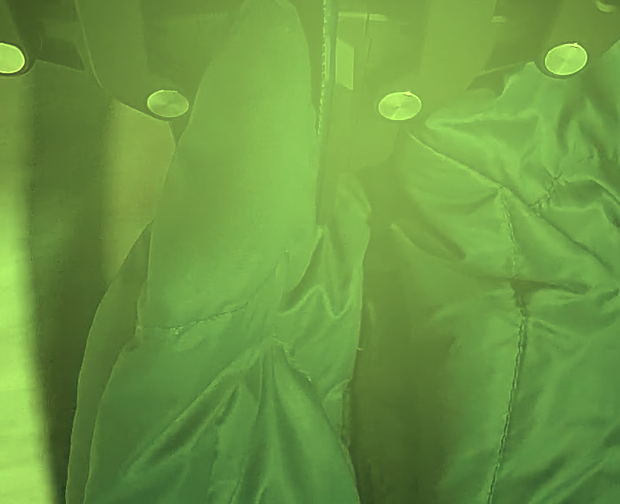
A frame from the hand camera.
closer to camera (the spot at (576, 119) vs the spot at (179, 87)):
The spot at (179, 87).
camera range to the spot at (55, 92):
0.124 m.
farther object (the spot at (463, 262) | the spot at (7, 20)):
The spot at (463, 262).
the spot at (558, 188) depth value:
0.118 m.
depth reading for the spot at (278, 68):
0.083 m.
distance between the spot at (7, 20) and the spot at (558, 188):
0.115 m.
